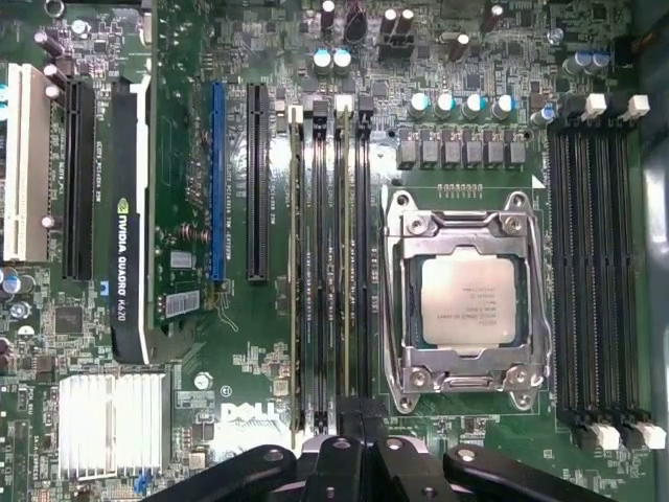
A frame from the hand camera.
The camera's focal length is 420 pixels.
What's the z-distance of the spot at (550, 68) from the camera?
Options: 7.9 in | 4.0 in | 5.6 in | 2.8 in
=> 7.9 in
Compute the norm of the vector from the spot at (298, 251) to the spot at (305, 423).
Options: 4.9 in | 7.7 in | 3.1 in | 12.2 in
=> 3.1 in
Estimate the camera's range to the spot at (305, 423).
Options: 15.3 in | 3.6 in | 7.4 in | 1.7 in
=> 7.4 in
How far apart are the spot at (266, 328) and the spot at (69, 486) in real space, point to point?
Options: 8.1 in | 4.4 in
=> 4.4 in
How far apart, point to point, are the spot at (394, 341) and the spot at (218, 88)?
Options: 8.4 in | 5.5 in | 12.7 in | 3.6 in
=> 5.5 in
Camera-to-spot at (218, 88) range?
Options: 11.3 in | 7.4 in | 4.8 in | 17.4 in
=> 7.4 in
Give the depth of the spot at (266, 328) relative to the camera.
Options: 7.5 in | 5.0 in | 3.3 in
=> 7.5 in
